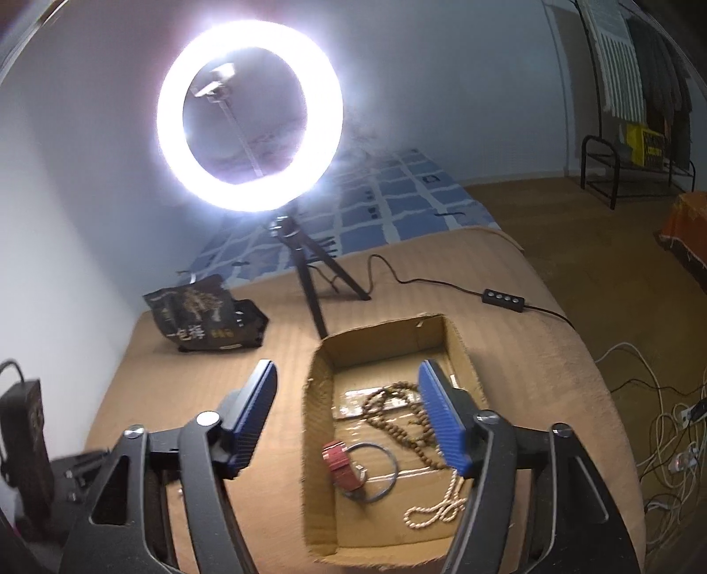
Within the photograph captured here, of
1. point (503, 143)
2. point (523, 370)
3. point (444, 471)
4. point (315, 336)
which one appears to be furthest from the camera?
point (503, 143)

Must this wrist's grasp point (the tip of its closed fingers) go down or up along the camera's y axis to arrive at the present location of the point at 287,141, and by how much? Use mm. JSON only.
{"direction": "up", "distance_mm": 212}

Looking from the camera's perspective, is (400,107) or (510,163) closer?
(400,107)

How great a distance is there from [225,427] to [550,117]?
209.2 cm

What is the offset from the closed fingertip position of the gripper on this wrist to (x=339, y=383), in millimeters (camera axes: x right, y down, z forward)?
(-13, 83, 217)

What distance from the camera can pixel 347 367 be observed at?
364mm

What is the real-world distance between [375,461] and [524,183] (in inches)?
72.38

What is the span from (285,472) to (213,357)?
28.2 centimetres

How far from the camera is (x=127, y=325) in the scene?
59.7cm

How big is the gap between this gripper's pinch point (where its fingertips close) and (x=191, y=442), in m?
0.083

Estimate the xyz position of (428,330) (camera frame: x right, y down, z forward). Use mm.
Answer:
(101, 46, 327)

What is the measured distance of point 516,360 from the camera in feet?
0.971

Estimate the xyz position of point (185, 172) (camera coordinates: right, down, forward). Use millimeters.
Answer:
(-232, -173, 310)

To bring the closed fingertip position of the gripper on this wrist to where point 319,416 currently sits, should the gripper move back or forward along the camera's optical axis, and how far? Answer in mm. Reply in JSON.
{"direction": "forward", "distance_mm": 156}

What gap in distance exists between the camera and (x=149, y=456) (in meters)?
0.054

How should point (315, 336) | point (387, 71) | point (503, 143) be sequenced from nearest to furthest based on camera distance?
1. point (315, 336)
2. point (387, 71)
3. point (503, 143)

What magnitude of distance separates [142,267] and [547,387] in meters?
1.020

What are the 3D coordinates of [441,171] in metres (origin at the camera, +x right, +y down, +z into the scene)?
(0.361, -0.472, 0.935)

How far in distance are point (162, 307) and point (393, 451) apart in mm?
477

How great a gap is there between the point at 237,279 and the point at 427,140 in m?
1.319

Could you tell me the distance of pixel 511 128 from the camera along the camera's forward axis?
4.054 ft

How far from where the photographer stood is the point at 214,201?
0.340m

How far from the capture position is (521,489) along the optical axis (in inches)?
7.03

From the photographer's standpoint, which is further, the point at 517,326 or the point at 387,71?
the point at 387,71

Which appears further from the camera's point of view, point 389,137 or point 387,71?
point 389,137

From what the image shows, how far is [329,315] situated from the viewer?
468mm

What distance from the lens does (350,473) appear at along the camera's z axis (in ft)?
0.682
